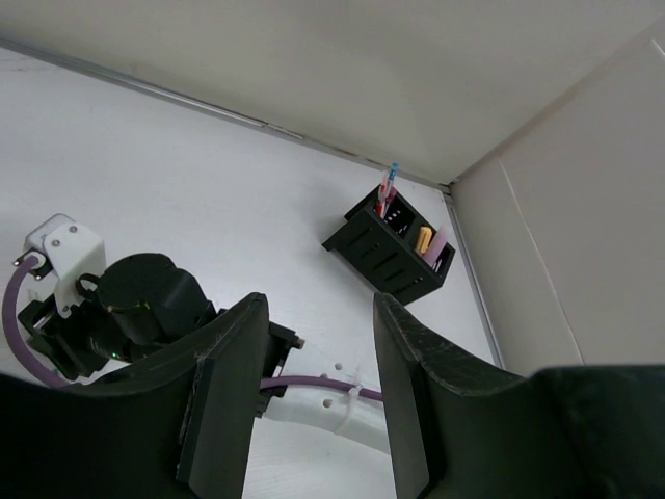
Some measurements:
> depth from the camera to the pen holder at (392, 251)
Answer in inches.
roughly 26.7 in
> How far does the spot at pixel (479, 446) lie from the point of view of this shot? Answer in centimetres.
roughly 5.0 cm
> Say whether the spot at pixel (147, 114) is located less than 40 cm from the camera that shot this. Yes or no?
no
